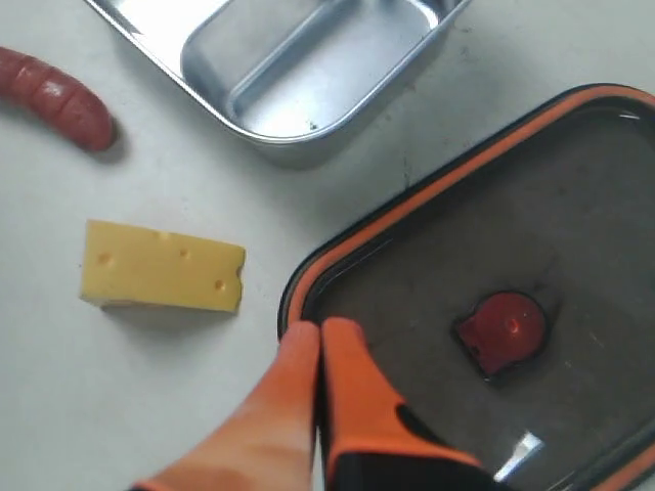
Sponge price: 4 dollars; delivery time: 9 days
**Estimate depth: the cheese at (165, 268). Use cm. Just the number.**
22.4

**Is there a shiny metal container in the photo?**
Yes, there is.

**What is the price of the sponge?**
4 dollars

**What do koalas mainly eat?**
Koalas mainly eat eucalyptus leaves.

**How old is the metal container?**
Can't tell from the photo.

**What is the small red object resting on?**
It is resting in the dark tray with the orange rim.

